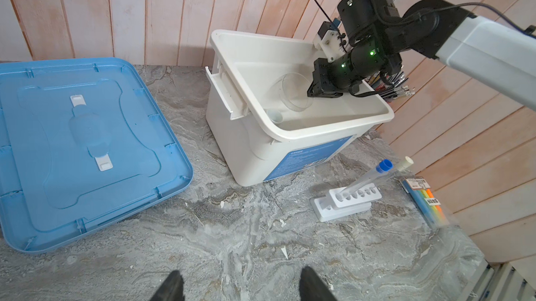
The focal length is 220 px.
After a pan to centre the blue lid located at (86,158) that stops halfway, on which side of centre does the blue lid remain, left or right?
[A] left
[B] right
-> [A] left
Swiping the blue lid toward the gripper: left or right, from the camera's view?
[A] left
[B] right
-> [B] right
